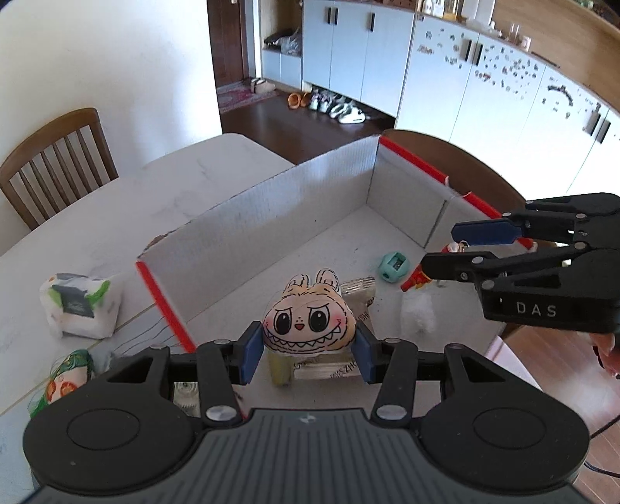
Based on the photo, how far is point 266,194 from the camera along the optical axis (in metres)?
0.250

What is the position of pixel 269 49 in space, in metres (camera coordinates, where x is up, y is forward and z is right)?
(2.007, 2.261, -0.358)

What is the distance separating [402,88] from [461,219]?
1.791 m

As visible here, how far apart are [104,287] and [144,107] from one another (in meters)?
1.003

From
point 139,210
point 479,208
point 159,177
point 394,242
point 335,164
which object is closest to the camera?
point 479,208

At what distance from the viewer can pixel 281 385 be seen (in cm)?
23.9

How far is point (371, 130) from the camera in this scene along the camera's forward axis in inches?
80.13

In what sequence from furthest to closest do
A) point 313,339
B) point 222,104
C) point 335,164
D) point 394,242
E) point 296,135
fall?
point 222,104, point 296,135, point 394,242, point 335,164, point 313,339

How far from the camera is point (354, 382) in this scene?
0.242 m

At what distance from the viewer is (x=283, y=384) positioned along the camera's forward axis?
23.9 cm

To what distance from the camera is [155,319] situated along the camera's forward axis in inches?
10.82

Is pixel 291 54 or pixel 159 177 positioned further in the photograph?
pixel 291 54

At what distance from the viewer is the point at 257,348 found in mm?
128

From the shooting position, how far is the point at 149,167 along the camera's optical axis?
44.1 cm

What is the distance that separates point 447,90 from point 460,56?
249 mm

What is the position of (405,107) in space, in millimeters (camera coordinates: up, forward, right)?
(1017, 1698, 668)

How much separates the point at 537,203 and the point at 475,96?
1.631m

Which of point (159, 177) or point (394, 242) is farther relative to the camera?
point (159, 177)

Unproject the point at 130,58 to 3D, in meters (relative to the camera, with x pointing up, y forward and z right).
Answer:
(0.727, 0.719, -0.644)

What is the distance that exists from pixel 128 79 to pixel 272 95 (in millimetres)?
1909

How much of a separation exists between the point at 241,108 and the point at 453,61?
1.762 metres

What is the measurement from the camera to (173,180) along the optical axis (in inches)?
16.38
